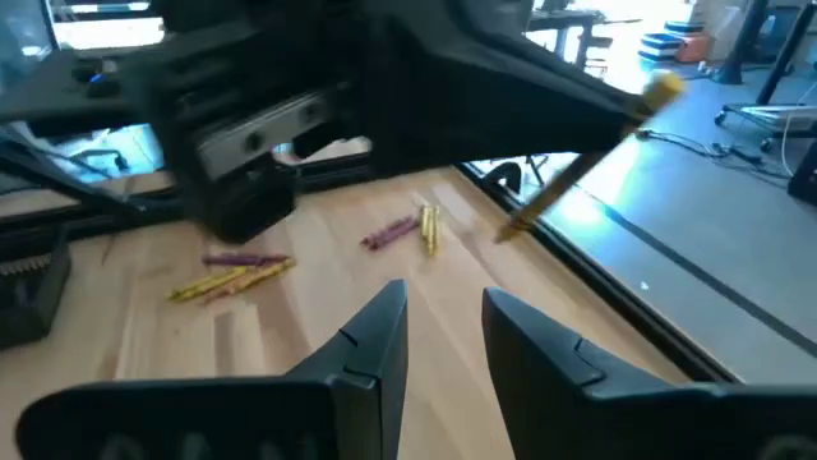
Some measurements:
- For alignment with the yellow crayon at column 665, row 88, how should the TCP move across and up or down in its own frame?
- 5.3 cm right, 5.2 cm up
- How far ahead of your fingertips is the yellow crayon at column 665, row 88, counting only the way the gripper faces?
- 1.6 cm
